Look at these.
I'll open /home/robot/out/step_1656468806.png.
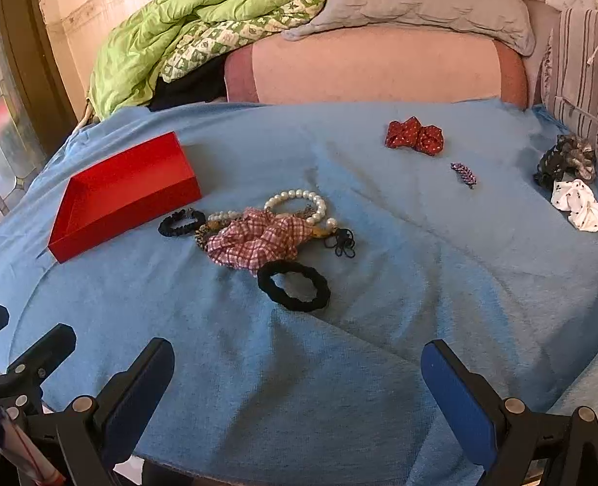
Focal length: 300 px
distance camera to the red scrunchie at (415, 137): 39.4 centimeters
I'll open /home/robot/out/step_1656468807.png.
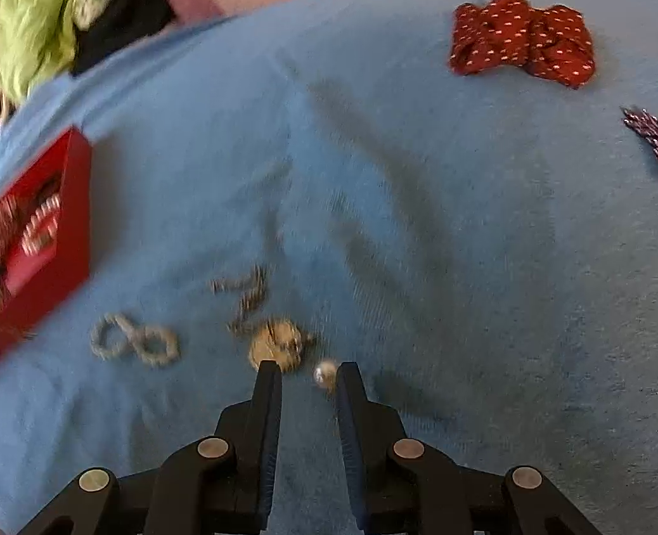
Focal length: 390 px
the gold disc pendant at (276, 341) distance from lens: 16.0 centimeters
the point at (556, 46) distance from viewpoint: 15.8 centimeters
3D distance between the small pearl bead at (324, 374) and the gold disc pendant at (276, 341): 2.8 centimeters
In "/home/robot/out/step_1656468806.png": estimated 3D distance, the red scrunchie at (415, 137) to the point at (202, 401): 41.6 centimeters
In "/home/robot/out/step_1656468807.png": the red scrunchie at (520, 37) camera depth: 16.3 centimeters
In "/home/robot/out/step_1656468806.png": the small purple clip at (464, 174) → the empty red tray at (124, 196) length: 51.3 centimeters
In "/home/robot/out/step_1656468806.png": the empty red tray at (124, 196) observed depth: 42.6 centimeters
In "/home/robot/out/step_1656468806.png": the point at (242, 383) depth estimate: 19.3 centimeters
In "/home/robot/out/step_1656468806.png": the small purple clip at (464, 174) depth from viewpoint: 34.6 centimeters
